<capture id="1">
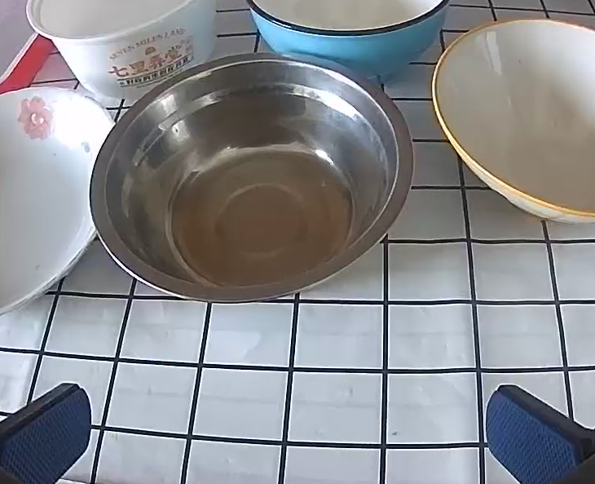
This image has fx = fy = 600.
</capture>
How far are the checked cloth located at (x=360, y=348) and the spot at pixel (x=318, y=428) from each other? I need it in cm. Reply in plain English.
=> Straight-line distance, the checked cloth located at (x=360, y=348) to the spot at pixel (x=318, y=428): 4.7cm.
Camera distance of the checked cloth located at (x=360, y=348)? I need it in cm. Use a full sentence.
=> The depth at the checked cloth located at (x=360, y=348) is 30.6cm.
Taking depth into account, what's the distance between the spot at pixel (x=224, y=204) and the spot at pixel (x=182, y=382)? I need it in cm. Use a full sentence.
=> The direct distance between the spot at pixel (x=224, y=204) and the spot at pixel (x=182, y=382) works out to 11.4cm.
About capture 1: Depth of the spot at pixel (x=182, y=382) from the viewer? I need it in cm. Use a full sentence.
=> Looking through the camera, the spot at pixel (x=182, y=382) is about 30.5cm away.
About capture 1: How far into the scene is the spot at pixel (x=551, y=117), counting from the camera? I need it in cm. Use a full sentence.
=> The depth of the spot at pixel (x=551, y=117) is 35.0cm.
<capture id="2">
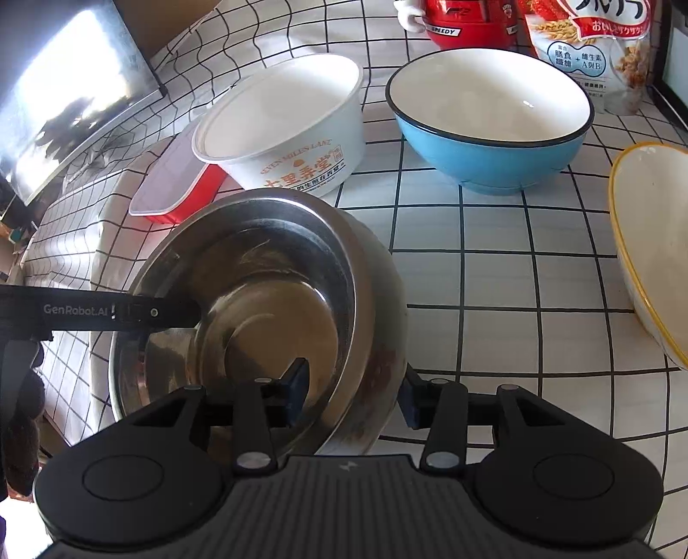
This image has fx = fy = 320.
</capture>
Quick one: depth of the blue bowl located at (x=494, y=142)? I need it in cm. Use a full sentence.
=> The depth at the blue bowl located at (x=494, y=142) is 13.7cm.
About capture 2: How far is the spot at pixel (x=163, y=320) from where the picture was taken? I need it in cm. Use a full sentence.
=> In camera coordinates, the spot at pixel (x=163, y=320) has a depth of 15.2cm.
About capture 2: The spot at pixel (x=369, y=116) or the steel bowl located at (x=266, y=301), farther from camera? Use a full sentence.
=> Depth comparison of the spot at pixel (x=369, y=116) and the steel bowl located at (x=266, y=301): the farther is the spot at pixel (x=369, y=116).
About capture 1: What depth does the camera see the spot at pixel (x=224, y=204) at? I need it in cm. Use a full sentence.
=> The z-distance from the camera to the spot at pixel (x=224, y=204) is 36.5cm.
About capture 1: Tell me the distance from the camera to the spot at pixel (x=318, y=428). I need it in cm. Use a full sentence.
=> The estimated depth of the spot at pixel (x=318, y=428) from the camera is 28.5cm.
